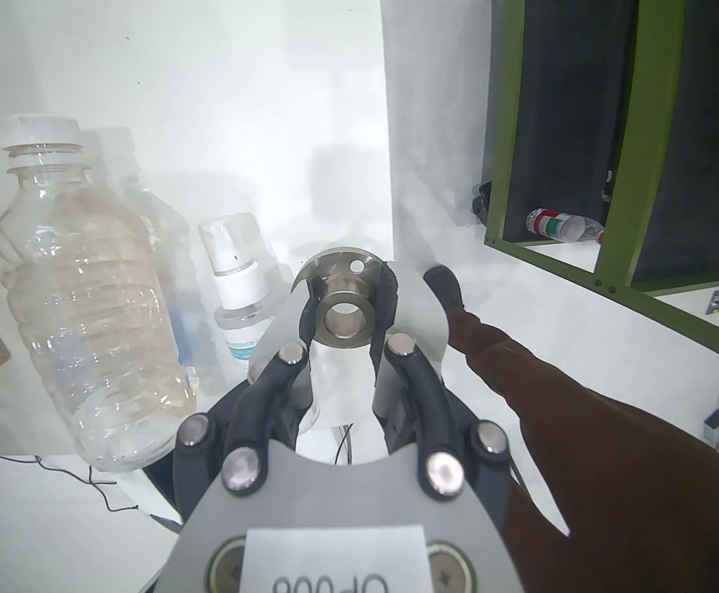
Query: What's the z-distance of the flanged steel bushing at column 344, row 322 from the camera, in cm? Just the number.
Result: 12.6
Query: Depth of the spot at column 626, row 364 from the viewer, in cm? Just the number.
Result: 106.5
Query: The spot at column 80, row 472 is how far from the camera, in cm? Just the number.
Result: 104.5
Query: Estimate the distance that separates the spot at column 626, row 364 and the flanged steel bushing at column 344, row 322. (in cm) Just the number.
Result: 157.2
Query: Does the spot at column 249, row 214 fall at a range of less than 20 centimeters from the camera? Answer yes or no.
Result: yes
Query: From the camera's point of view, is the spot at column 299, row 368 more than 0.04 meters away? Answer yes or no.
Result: yes
